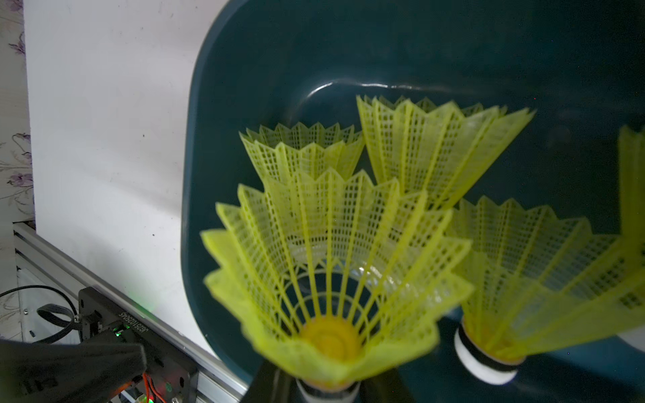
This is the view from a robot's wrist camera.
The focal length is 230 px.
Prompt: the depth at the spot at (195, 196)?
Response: 11 centimeters

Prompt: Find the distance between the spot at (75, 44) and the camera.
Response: 24 centimeters

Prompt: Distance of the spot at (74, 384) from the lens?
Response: 10 centimeters

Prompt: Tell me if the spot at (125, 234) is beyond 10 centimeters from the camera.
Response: Yes

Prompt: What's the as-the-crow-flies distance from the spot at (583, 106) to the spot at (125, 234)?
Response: 37 centimeters

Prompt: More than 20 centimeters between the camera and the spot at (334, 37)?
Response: No

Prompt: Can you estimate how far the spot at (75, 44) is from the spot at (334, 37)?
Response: 31 centimeters

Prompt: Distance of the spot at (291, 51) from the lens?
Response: 11 centimeters

